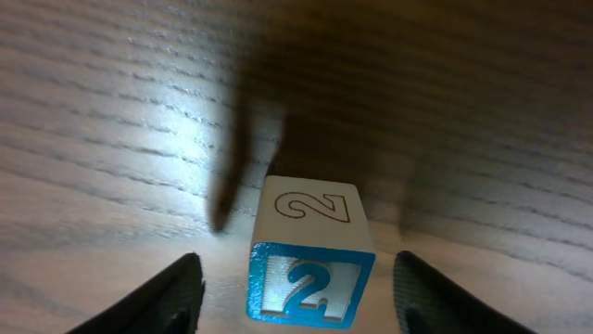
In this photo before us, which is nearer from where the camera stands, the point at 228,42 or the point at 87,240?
the point at 228,42

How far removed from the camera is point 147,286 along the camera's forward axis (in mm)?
70

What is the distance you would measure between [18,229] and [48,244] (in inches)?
0.42

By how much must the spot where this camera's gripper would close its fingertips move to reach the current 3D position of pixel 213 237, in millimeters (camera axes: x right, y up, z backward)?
(-28, 9, -13)

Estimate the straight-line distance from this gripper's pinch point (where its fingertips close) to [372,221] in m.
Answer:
0.033

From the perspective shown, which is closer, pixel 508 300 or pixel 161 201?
pixel 161 201

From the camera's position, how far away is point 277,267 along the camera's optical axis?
72 millimetres

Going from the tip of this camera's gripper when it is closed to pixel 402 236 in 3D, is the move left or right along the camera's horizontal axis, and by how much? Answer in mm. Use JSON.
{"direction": "right", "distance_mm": 39}

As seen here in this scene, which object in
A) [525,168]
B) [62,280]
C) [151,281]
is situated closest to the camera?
[151,281]

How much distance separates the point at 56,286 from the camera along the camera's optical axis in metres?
0.121

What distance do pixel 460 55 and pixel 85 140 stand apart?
10.9cm

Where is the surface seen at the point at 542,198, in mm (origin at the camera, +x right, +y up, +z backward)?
(82, -11, -98)

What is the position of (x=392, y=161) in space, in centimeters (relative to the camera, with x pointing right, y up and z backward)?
(3.0, 0.1, -9.3)

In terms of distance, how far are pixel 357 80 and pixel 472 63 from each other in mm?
30

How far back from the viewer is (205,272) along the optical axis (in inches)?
4.56

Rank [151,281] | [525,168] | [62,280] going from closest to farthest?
[151,281]
[525,168]
[62,280]

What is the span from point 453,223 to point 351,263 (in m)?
0.053

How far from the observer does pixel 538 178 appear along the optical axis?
95 mm

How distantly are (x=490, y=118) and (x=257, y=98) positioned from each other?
0.067m

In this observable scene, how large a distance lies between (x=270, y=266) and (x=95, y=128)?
6.6 centimetres

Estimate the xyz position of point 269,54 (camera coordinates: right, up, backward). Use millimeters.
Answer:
(-6, 29, -78)

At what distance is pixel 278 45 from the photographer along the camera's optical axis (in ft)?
0.253

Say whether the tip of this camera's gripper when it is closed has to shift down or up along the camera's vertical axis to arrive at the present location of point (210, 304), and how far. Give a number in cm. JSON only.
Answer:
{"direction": "down", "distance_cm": 2.3}

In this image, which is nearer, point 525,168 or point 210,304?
point 525,168

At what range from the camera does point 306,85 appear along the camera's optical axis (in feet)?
0.269

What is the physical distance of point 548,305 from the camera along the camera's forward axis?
0.402ft

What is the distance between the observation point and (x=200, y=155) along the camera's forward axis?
0.302 ft
